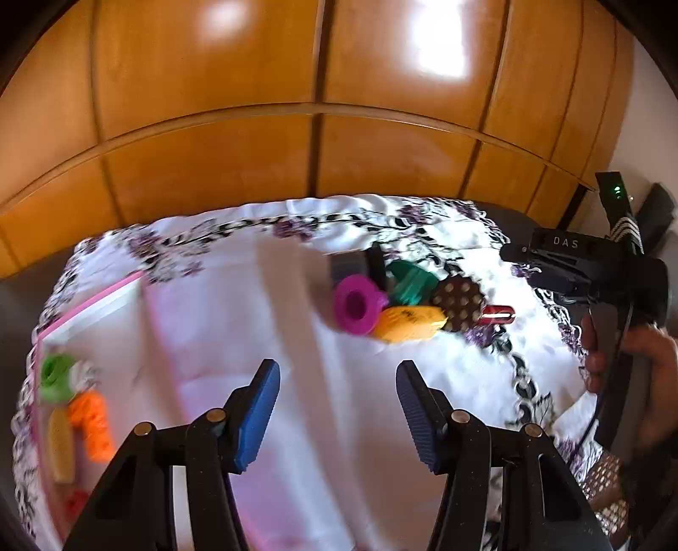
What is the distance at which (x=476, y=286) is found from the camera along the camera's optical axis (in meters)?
0.241

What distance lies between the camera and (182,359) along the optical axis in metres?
0.198

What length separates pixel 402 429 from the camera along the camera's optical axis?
0.186 m

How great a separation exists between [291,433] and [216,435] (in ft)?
0.414

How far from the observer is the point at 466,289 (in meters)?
0.238

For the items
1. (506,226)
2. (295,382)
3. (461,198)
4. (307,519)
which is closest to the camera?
(307,519)

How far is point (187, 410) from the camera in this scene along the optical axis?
0.167 meters

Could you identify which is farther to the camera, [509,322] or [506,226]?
[506,226]

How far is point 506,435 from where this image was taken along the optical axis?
6.4 centimetres

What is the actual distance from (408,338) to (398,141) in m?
0.385

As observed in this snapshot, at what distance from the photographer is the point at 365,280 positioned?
0.231m

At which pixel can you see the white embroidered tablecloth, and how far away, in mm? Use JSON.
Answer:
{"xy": [237, 322], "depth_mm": 235}

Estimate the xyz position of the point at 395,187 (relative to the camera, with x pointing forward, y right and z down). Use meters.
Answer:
(0.504, 0.124, -0.229)

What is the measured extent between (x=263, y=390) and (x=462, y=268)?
0.331 meters

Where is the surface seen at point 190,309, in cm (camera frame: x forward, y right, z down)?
(23.5, -14.9, 1.3)

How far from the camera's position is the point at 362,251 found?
26.3 cm

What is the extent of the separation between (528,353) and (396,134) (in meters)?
0.425

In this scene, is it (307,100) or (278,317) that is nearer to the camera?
(278,317)
